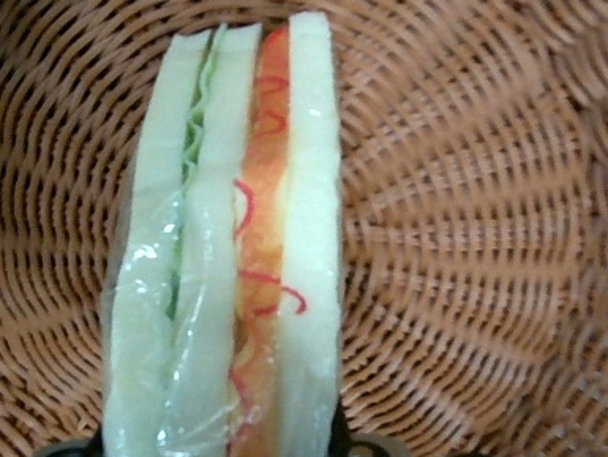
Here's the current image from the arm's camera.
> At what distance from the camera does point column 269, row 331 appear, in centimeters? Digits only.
12.5
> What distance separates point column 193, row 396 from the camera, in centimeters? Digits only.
12.1
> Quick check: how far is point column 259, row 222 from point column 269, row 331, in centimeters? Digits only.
2.3
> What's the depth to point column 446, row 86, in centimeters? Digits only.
18.5
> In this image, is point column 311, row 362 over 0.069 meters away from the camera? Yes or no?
yes
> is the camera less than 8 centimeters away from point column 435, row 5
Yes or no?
no
